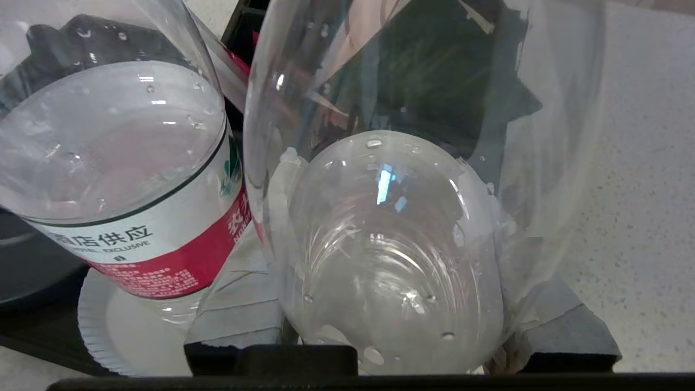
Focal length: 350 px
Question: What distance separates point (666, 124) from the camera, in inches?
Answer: Approximately 10.1 inches.

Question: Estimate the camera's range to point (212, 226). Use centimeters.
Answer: Maybe 12.0 centimeters.

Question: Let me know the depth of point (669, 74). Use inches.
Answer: Point (669, 74) sits about 11.2 inches away.

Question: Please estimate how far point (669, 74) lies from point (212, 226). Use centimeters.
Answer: Around 37.0 centimeters, point to point.

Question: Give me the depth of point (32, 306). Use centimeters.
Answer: 18.5 centimeters from the camera.

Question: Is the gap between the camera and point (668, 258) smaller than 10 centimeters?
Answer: No.

